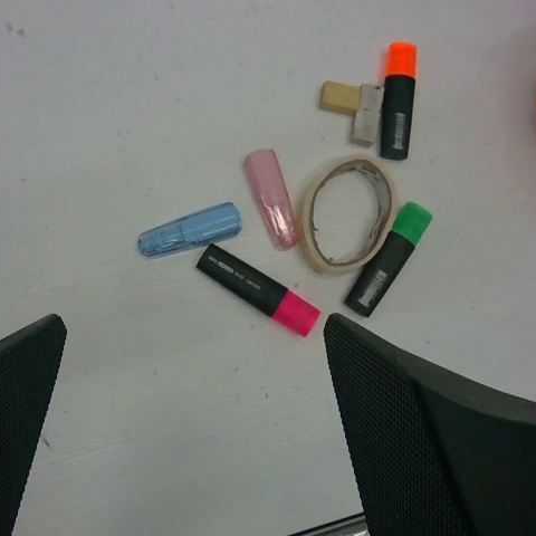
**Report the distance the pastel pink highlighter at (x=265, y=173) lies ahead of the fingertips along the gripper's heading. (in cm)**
Roughly 21.9 centimeters.

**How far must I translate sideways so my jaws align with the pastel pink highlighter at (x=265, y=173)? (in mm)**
Right by 52 millimeters.

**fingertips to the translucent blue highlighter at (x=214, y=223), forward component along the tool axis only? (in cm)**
Roughly 18.1 centimeters.

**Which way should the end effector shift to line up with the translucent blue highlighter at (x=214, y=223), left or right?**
Right.

